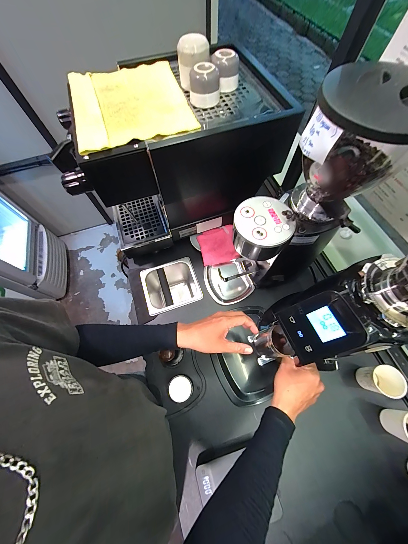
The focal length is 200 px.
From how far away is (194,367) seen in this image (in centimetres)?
55.3

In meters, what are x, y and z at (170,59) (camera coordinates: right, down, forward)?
(-0.087, -0.548, 0.509)

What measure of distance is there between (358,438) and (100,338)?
0.65 metres

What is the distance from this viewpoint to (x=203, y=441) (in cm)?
48.5

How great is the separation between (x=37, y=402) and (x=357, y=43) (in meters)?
0.76

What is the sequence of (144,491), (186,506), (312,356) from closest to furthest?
(144,491)
(312,356)
(186,506)

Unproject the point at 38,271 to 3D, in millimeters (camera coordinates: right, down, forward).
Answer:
(-1137, -3, 1356)

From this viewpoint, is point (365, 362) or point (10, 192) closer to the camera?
point (365, 362)

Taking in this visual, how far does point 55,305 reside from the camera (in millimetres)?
362

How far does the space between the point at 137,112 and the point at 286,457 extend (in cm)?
86.0

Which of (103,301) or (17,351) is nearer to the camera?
(17,351)

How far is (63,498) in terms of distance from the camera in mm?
164

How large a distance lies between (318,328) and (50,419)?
35.7 centimetres

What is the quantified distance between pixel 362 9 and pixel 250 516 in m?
0.82

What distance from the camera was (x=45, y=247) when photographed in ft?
4.87

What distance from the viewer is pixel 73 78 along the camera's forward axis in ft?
1.46

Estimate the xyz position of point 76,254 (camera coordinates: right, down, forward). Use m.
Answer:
(-1.132, -0.153, 1.761)

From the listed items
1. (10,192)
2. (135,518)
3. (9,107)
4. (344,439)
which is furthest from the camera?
(10,192)

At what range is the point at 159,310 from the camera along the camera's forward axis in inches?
24.34

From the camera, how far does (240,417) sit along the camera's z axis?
0.50 meters

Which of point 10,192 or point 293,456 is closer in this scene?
point 293,456

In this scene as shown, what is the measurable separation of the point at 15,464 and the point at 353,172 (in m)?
0.48

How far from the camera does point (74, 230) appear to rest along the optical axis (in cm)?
179.2
